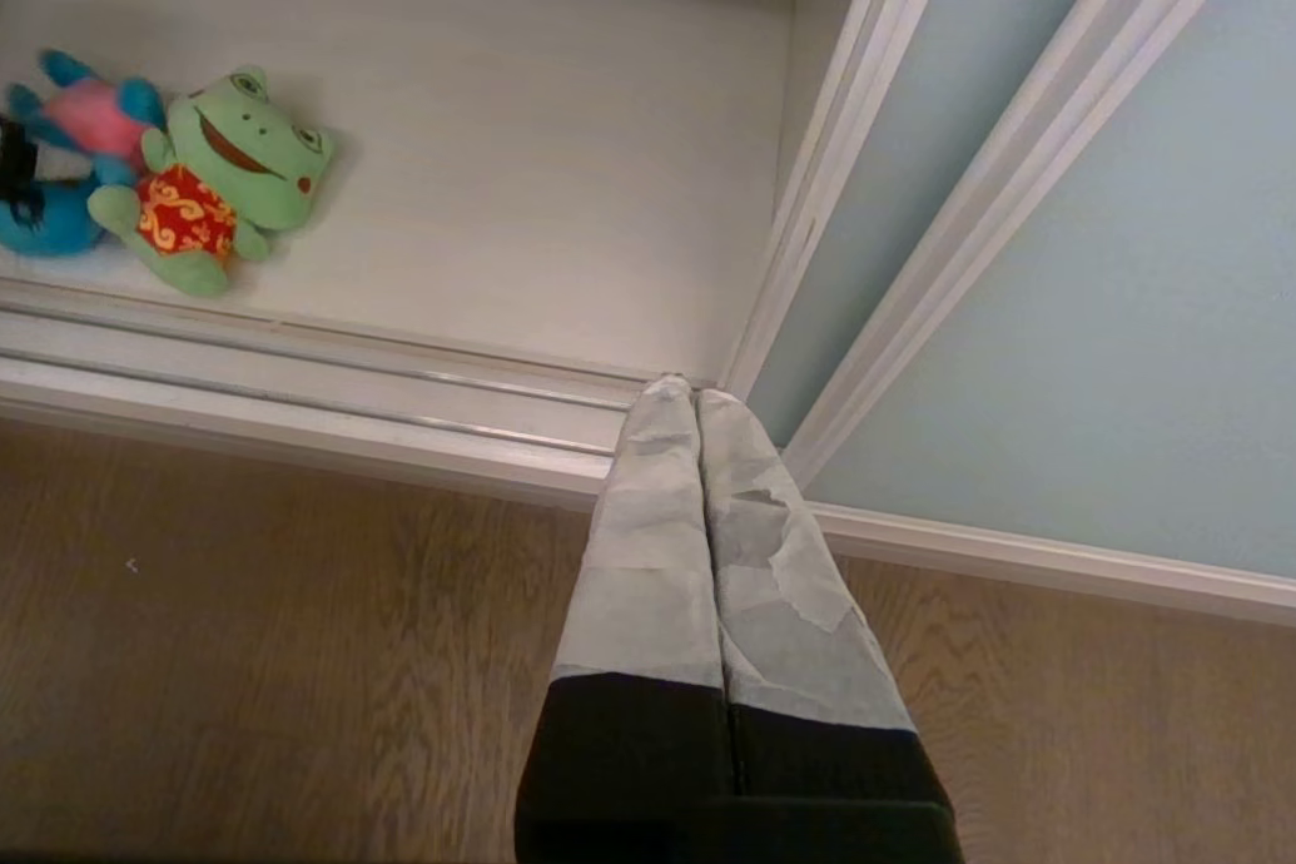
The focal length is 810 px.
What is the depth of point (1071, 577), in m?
0.743
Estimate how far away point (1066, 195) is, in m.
0.301
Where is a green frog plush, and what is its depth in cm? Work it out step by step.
Location: (236, 160)
Edge pixels: (146, 262), (283, 113)
Apparent size = sqrt((283 - 146)**2 + (262 - 113)**2) = 202 px
True size ~ 17.4 cm
Distance = focal length * true size / apparent size = 810 * 17.4 / 202 = 69.8 cm
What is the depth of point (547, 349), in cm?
72.6
